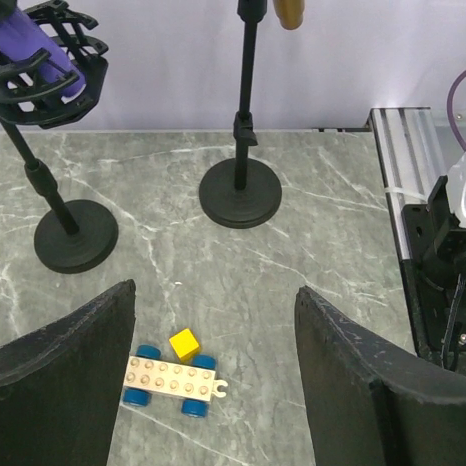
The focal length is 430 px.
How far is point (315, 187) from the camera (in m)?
0.615
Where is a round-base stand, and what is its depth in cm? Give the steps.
Location: (72, 254)
Endpoints: (39, 257), (113, 216)
Span in pixels = √((113 - 39)² + (257 - 216)²) = 85 px
Physical span ≈ 10.8 cm
Depth = focal length × physical span / span in pixels = 430 × 10.8 / 85 = 54.6 cm
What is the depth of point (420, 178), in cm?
61.6
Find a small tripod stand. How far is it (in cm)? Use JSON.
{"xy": [240, 199], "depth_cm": 58.8}
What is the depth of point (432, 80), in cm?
64.0
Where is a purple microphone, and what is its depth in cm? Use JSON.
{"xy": [16, 35], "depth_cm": 29.6}
